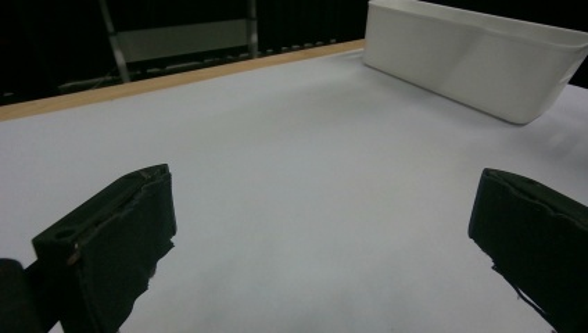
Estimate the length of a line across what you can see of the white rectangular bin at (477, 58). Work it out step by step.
Real size: about 26.0 cm
Opposite edges: (366, 43), (567, 81)
Apparent size = sqrt((567 - 366)^2 + (81 - 43)^2) = 205 px
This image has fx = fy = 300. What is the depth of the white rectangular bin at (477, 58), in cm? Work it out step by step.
Distance = focal length * real size / apparent size = 300 * 26.0 / 205 = 38.0 cm
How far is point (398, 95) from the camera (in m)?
0.42
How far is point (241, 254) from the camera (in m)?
0.20
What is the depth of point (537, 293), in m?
0.07
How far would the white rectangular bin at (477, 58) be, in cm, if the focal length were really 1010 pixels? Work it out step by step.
Distance = focal length * real size / apparent size = 1010 * 26.0 / 205 = 128.1 cm
